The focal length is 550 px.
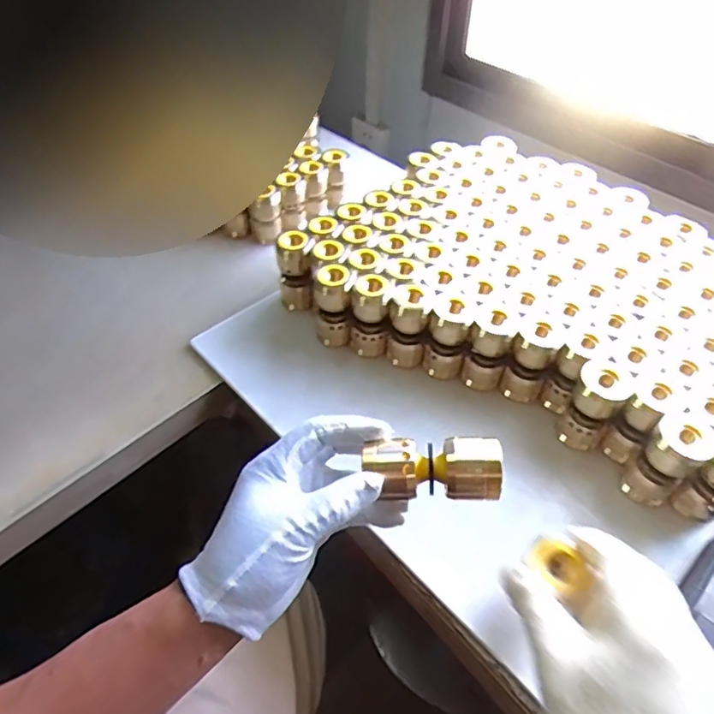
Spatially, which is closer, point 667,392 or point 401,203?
point 667,392

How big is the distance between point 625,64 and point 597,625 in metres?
0.924

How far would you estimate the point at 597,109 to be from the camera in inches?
35.95

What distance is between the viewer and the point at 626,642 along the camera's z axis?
0.967 feet

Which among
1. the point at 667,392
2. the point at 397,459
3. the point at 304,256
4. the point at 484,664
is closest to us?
the point at 397,459

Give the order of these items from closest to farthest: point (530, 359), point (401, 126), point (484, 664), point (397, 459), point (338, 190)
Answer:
point (397, 459), point (484, 664), point (530, 359), point (338, 190), point (401, 126)

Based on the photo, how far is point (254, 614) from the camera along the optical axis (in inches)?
12.73

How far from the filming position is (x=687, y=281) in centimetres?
56.2

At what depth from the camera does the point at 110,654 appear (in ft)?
1.029

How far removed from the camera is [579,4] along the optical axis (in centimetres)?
87.0

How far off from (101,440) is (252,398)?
149 mm

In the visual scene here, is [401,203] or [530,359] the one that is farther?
[401,203]

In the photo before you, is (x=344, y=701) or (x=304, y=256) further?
(x=344, y=701)

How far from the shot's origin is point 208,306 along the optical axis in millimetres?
656

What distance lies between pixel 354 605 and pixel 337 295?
73.4 centimetres

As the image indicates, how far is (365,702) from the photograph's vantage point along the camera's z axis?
105.2cm

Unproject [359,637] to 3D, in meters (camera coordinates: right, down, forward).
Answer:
(0.006, 0.545, 1.066)

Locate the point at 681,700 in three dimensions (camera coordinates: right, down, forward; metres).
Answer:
(0.165, 0.175, 0.280)

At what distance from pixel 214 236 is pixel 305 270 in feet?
0.653

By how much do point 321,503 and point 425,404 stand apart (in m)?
0.272

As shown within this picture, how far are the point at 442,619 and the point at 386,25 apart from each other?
900 mm

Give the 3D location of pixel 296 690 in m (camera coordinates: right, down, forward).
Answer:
(-0.059, 0.328, 0.539)

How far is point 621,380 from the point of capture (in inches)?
18.73
